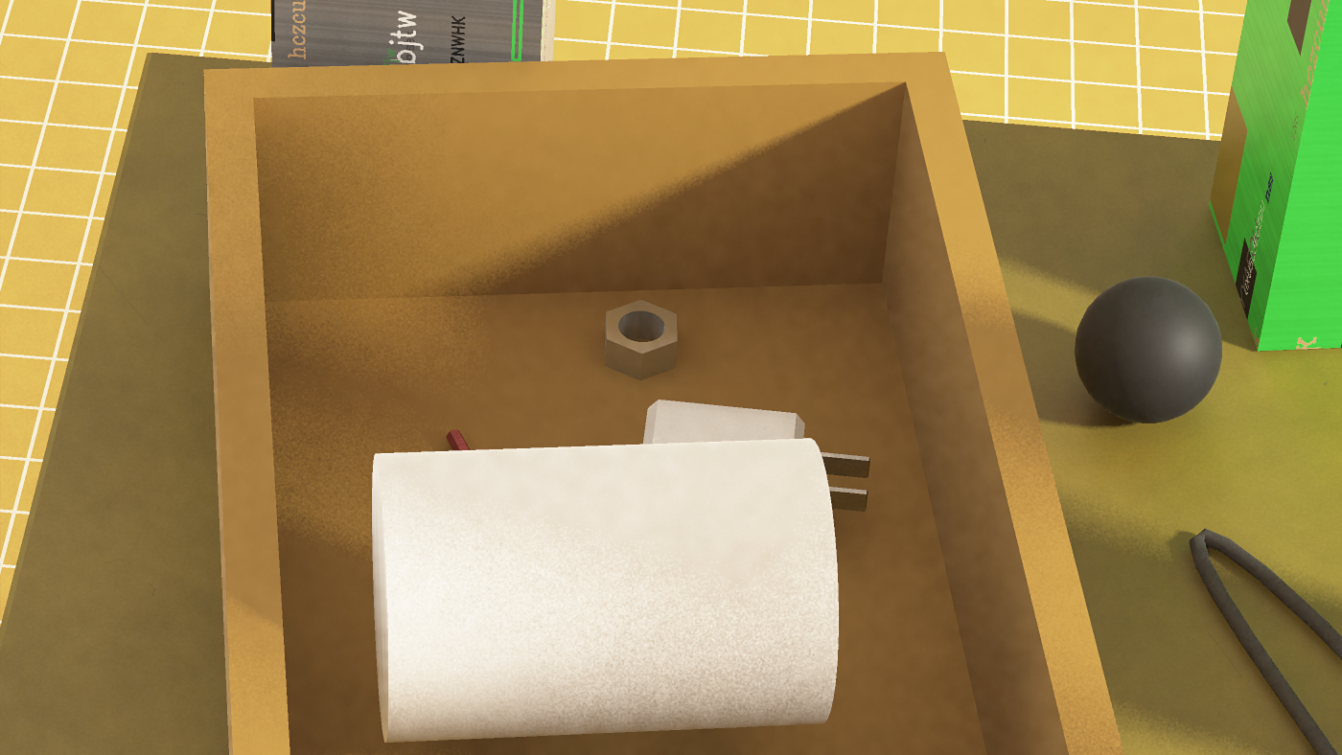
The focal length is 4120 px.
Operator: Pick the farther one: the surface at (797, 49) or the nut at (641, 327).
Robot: the surface at (797, 49)
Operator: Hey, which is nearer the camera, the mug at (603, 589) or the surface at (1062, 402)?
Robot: the mug at (603, 589)
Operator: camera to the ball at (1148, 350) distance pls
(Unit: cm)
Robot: approximately 110 cm
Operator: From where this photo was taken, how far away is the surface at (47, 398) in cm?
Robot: approximately 238 cm
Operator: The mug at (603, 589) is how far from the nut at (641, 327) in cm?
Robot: approximately 20 cm
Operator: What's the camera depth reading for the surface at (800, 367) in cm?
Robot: approximately 113 cm
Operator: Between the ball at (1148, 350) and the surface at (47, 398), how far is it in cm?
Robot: approximately 137 cm
